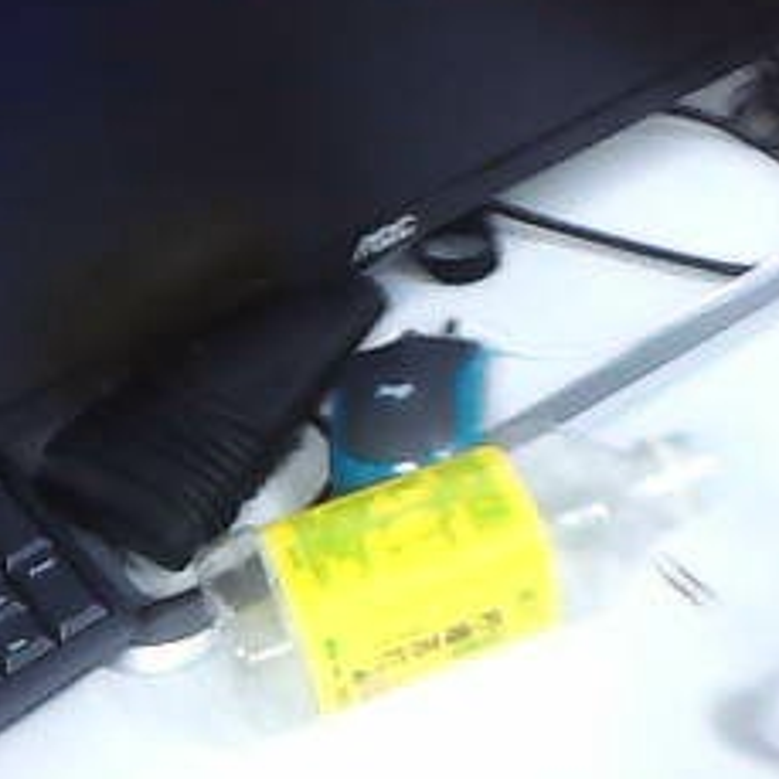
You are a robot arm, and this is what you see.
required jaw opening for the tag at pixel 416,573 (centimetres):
8.4
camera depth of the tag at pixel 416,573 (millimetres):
475
